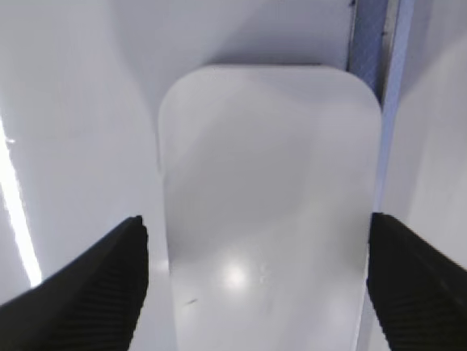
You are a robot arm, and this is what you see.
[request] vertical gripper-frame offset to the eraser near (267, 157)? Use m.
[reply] Up 0.025 m.
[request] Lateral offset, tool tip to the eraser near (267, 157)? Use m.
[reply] Right 0.003 m.
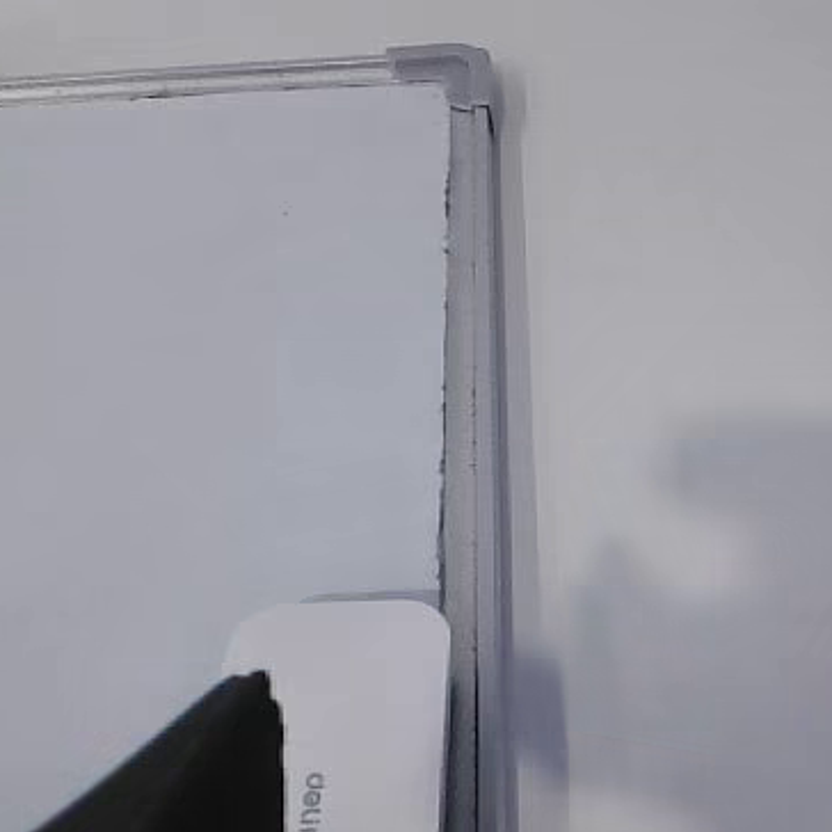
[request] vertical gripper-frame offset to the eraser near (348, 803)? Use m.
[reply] Down 0.101 m.
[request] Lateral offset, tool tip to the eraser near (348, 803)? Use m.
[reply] Left 0.049 m.
